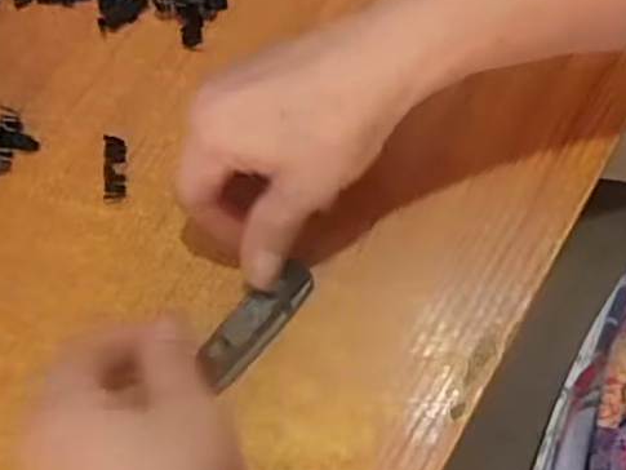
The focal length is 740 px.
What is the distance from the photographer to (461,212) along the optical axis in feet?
1.226

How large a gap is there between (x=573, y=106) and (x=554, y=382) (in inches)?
6.63

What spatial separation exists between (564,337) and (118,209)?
0.274 meters

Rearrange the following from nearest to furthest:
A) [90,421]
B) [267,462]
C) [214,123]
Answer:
[90,421]
[214,123]
[267,462]

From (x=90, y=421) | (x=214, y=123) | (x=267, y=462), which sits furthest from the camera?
(x=267, y=462)

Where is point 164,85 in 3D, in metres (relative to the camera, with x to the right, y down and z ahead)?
(-0.081, -0.083, 0.421)

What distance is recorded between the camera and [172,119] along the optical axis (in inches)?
16.28

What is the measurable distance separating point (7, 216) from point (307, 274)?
16.0 centimetres

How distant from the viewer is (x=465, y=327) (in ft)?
1.183

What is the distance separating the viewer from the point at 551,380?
1.467ft

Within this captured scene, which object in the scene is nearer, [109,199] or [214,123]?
[214,123]

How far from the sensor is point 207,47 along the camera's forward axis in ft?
1.402

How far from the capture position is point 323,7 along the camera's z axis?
42.9 cm

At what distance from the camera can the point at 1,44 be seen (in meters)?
0.440

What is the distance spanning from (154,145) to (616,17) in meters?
0.243

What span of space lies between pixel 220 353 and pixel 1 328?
11.5 centimetres

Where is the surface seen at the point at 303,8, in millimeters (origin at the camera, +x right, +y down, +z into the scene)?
(-5, -131, 431)

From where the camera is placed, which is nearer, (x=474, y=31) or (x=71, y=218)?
(x=474, y=31)

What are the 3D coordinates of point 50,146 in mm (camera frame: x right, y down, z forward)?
(-138, -47, 413)

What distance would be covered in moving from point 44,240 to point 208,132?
137mm

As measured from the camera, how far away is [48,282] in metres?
0.390

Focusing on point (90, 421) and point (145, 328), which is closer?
point (90, 421)

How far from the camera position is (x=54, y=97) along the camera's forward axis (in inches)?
16.69
